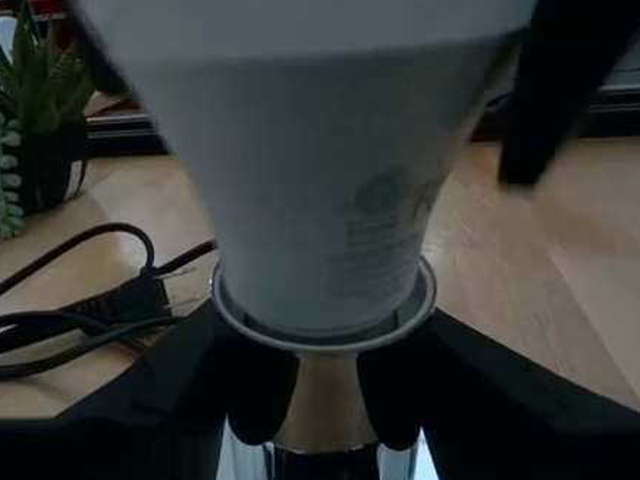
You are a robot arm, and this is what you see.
Input: How far back from the lens is the point at (15, 367)? Spell it out.
Output: Seventeen centimetres
Input: depth from camera for the point at (121, 389)
Spell it out.
Output: Six centimetres
Input: If you stretched a string from the shiny socket stem at (320, 441) straight to the point at (82, 250), how long would it be? Spell it out.
Output: Twenty-three centimetres
Input: farther from camera: the shiny socket stem at (320, 441) than the point at (82, 250)?
Output: No
Input: Looking at this photo, what's the depth of the point at (204, 457)? Spell it out.
Output: Seven centimetres
Input: What's the camera depth reading for the point at (567, 238)? Spell it out.
Output: Twenty-four centimetres
Input: Tell me how much more distant the point at (182, 241) is than the point at (316, 360). Spell it out.
Output: Nineteen centimetres
Input: What's the spatial distance between the point at (567, 238) and the point at (15, 367)? Spell it out.
Output: Twenty-five centimetres
